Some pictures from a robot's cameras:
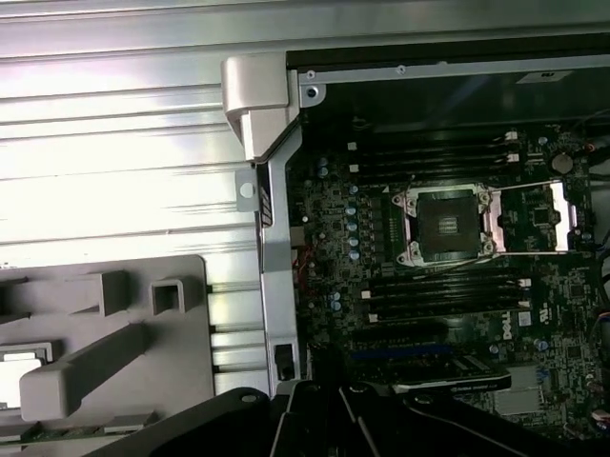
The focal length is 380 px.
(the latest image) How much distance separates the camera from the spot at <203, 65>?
14.6 inches
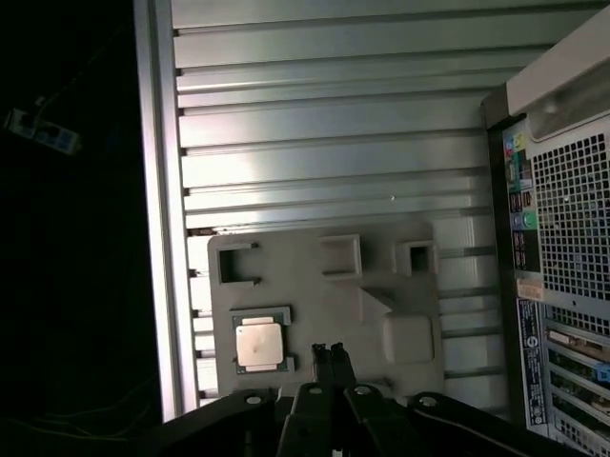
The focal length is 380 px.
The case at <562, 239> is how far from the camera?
11.3 inches
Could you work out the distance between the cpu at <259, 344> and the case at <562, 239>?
10.4 inches
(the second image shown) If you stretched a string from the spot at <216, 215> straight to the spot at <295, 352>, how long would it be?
6.0 inches
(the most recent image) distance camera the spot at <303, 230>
14.3 inches
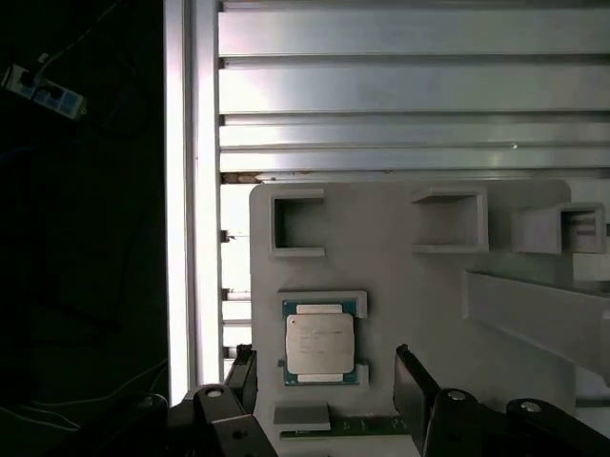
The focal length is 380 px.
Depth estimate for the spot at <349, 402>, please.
9.9 inches
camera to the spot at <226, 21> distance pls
10.2 inches
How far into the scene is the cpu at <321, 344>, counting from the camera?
9.3 inches
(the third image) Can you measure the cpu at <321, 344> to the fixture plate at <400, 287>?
2.6 inches
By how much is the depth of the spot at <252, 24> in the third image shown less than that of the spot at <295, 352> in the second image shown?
4.0 inches
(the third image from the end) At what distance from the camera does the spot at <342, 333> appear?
13.9 inches
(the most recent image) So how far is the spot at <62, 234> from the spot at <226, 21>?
41.2 inches
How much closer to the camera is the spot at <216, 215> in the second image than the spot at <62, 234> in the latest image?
27.8 inches
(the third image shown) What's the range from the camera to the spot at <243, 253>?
10.2 inches
